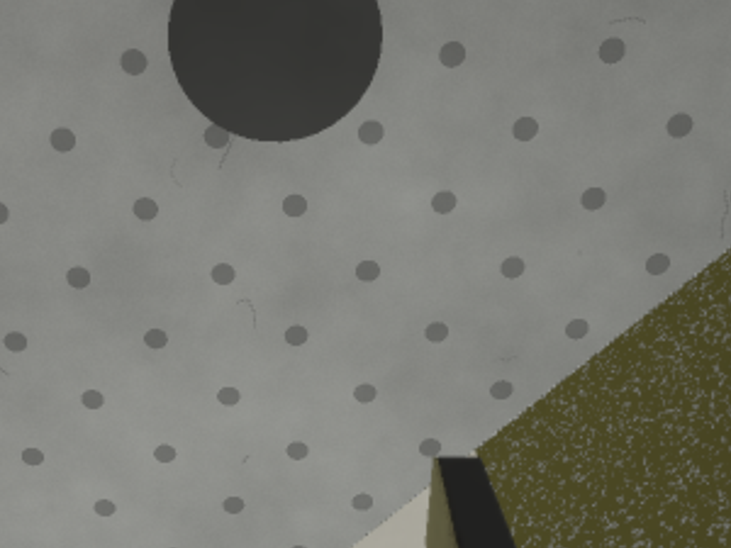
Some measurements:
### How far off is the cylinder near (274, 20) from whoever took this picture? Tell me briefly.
That's 21.9 centimetres.

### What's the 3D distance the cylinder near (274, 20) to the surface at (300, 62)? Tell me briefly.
Roughly 1.1 centimetres.

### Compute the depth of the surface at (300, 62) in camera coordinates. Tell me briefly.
22.3 centimetres from the camera.

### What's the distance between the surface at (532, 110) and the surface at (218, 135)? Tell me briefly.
Roughly 8.9 centimetres in a straight line.

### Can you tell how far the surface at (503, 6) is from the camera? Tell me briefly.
28.5 centimetres from the camera.

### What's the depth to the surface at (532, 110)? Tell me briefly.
I'd estimate 29.9 centimetres.

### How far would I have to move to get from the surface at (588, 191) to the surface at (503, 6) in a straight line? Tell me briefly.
roughly 6.2 centimetres

